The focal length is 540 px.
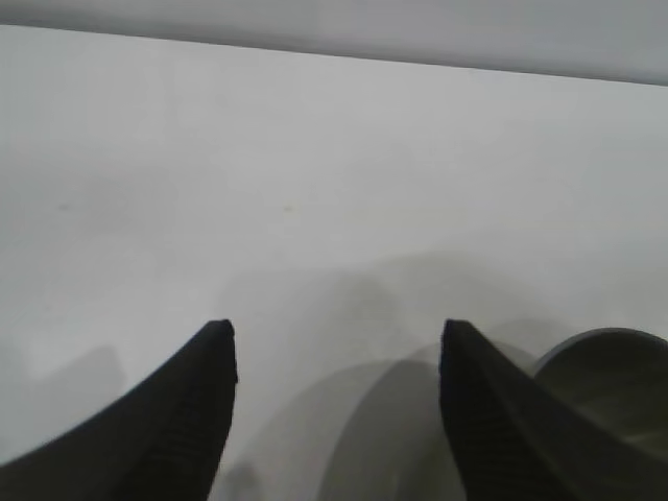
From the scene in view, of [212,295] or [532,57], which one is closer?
[212,295]

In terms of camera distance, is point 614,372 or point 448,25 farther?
point 448,25

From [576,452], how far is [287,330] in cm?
21.8

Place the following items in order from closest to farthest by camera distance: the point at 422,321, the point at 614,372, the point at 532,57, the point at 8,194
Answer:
the point at 8,194
the point at 614,372
the point at 422,321
the point at 532,57

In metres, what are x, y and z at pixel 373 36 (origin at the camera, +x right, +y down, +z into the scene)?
(0.022, -0.135, 0.365)

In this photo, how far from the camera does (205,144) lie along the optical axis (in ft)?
0.96

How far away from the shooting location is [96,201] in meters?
0.25

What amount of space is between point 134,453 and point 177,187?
0.22m

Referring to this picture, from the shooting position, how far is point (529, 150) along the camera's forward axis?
447mm

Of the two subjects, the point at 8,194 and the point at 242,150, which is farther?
the point at 242,150

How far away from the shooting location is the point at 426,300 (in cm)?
33.4

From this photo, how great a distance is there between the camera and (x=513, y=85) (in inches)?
18.47

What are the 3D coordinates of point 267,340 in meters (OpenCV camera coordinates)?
(-0.037, 0.052, 0.272)

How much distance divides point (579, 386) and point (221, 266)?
0.19m

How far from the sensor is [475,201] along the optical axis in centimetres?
38.9

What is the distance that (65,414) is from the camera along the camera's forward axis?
0.22 metres

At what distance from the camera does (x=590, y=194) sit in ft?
1.52

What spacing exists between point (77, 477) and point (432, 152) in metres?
0.35

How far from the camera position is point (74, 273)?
23.8 cm

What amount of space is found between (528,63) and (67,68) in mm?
366

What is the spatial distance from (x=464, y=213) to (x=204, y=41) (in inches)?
8.05

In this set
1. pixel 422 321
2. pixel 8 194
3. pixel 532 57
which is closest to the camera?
pixel 8 194

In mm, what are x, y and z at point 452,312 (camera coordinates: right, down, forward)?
(70, 48, 340)
